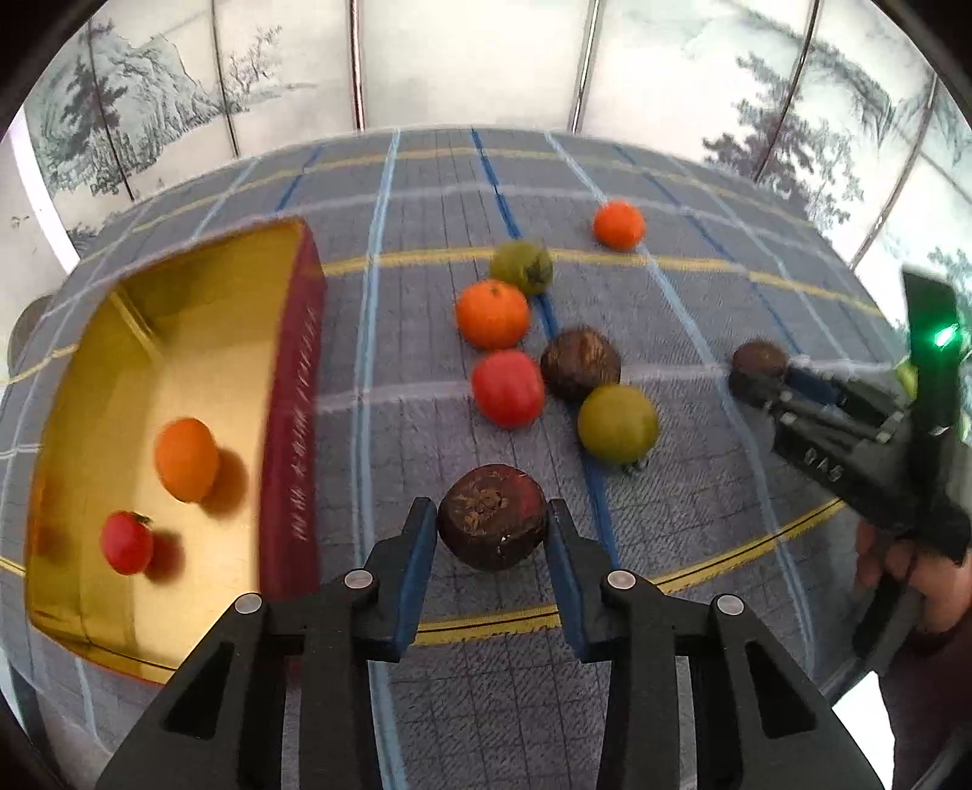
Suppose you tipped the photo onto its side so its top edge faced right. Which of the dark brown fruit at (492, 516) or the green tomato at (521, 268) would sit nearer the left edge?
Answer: the dark brown fruit
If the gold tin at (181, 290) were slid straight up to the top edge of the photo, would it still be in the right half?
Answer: no
